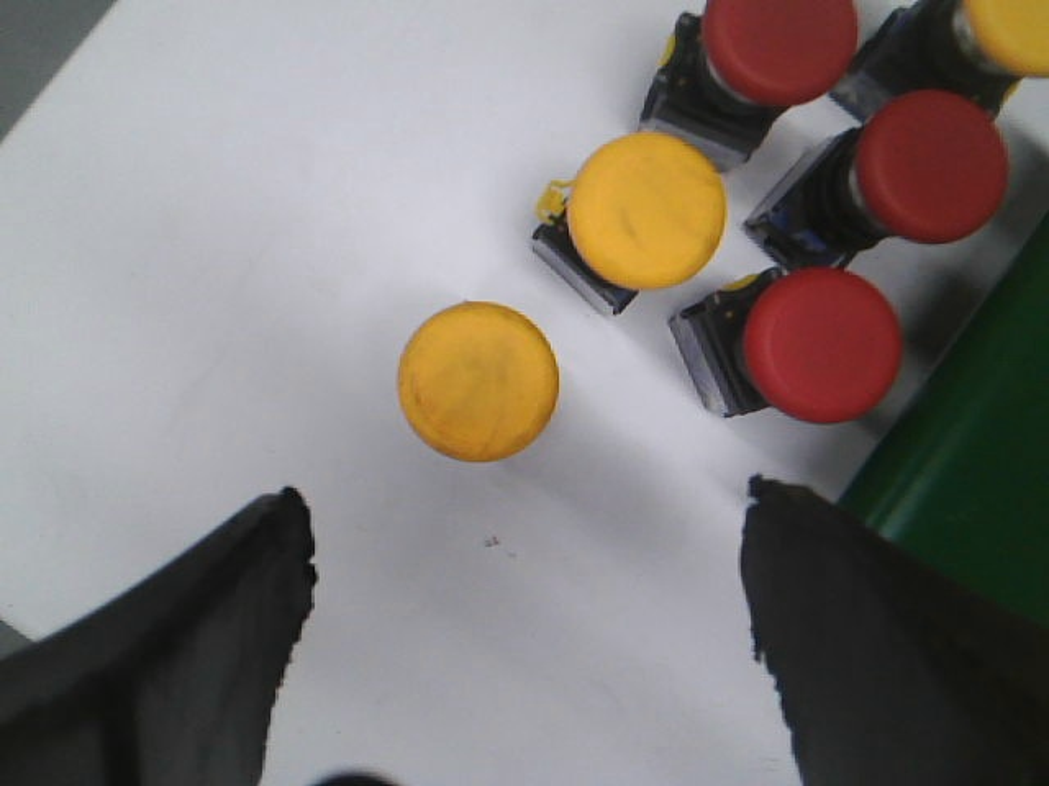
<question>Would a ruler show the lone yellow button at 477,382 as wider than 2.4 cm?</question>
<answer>yes</answer>
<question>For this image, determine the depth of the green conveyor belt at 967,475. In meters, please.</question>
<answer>Maybe 0.208 m.</answer>
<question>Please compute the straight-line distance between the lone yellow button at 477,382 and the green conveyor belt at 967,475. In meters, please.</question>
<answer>~0.128 m</answer>
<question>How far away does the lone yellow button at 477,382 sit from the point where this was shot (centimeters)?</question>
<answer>It's about 19.3 cm away.</answer>
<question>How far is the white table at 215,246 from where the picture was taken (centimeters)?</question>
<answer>Roughly 25.7 cm from the viewpoint.</answer>
